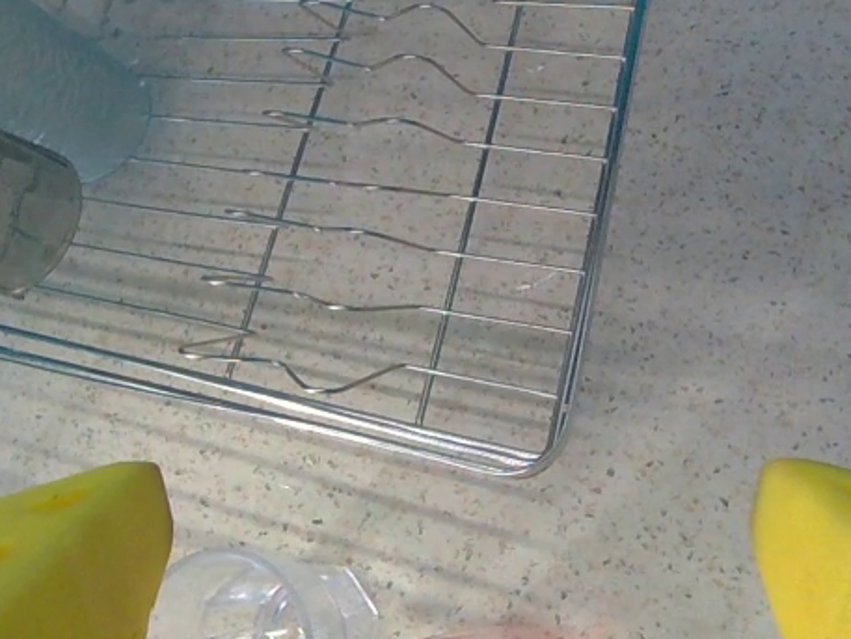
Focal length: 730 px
Looking down the gripper's axis, how far ahead of the tips is the rack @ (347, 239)? About 304 millimetres.
Please report the left/right offset of the rack from the gripper. 60 millimetres to the left.
